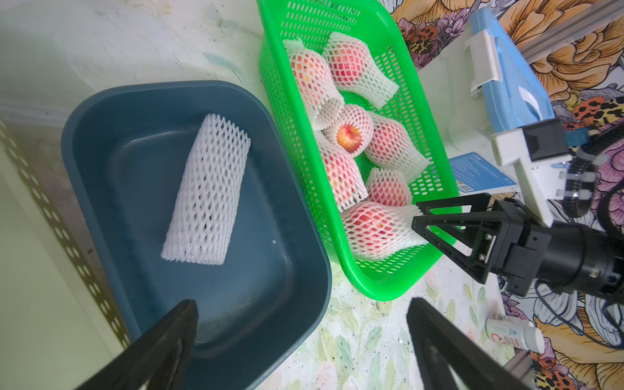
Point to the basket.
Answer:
(286,135)

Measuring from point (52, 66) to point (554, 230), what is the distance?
47.2cm

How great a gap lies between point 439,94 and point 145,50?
1.489 ft

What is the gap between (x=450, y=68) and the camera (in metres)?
0.387

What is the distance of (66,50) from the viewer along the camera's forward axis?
0.686 ft

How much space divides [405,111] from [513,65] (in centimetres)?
21.5

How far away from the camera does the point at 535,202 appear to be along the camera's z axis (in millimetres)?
196

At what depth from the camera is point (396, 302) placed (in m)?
0.362

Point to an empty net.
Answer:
[208,189]

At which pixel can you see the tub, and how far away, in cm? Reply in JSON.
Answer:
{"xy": [101, 111], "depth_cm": 16.6}

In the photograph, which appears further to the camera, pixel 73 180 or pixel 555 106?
pixel 555 106

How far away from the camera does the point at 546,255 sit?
0.186 m

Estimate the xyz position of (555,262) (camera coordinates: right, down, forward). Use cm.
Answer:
(21.5, 5.9, 18.7)

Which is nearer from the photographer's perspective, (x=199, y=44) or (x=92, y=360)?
(x=92, y=360)

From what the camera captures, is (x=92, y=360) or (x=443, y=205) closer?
(x=92, y=360)

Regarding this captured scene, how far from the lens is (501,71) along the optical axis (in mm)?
334

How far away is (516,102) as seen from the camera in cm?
34.4

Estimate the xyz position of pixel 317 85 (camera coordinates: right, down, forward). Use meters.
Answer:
(0.015, -0.117, 0.266)

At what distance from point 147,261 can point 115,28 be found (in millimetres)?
236

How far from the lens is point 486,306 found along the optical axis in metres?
0.512
